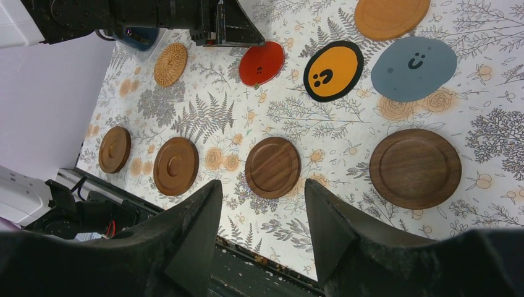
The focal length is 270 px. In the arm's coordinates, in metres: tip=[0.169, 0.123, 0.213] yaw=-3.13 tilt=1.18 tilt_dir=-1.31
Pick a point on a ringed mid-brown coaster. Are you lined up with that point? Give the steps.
Ringed mid-brown coaster: at (415, 167)
Spot straight below the gripper: (355, 201)
Error right in the image ≈ 0.069 m
Error up in the image ≈ 0.034 m
Image right, in the arm's axes = (cos(yaw), sin(yaw)) = (cos(-3.13), sin(-3.13)) = (-1.000, -0.012)
Image up, in the arm's axes = (-sin(yaw), cos(yaw)) = (0.012, -1.000)
Move = error right · image right + error up · image up = 0.069 · (-1.000, -0.012) + 0.034 · (0.012, -1.000) = (-0.069, -0.035) m
Goal = tip + move = (0.169, 0.123) + (-0.069, -0.035) = (0.100, 0.088) m
Length of the move = √((-0.069)² + (-0.035)²) = 0.077 m
Lined up (within 0.02 m)? 0.077 ≥ 0.02, so no
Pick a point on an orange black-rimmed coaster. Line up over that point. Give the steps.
Orange black-rimmed coaster: at (333, 69)
Spot straight below the gripper: (355, 201)
Error right in the image ≈ -0.013 m
Error up in the image ≈ 0.181 m
Image right, in the arm's axes = (cos(yaw), sin(yaw)) = (cos(-3.13), sin(-3.13)) = (-1.000, -0.012)
Image up, in the arm's axes = (-sin(yaw), cos(yaw)) = (0.012, -1.000)
Move = error right · image right + error up · image up = -0.013 · (-1.000, -0.012) + 0.181 · (0.012, -1.000) = (0.015, -0.181) m
Goal = tip + move = (0.169, 0.123) + (0.015, -0.181) = (0.184, -0.058) m
Length of the move = √(0.015² + (-0.181)²) = 0.182 m
Already lined up (within 0.02 m)? 0.182 ≥ 0.02, so no
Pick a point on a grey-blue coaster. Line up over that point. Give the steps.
Grey-blue coaster: at (415, 66)
Spot straight below the gripper: (355, 201)
Error right in the image ≈ 0.085 m
Error up in the image ≈ 0.156 m
Image right, in the arm's axes = (cos(yaw), sin(yaw)) = (cos(-3.13), sin(-3.13)) = (-1.000, -0.012)
Image up, in the arm's axes = (-sin(yaw), cos(yaw)) = (0.012, -1.000)
Move = error right · image right + error up · image up = 0.085 · (-1.000, -0.012) + 0.156 · (0.012, -1.000) = (-0.083, -0.157) m
Goal = tip + move = (0.169, 0.123) + (-0.083, -0.157) = (0.086, -0.034) m
Length of the move = √((-0.083)² + (-0.157)²) = 0.178 m
Already lined up (within 0.02 m)? 0.178 ≥ 0.02, so no
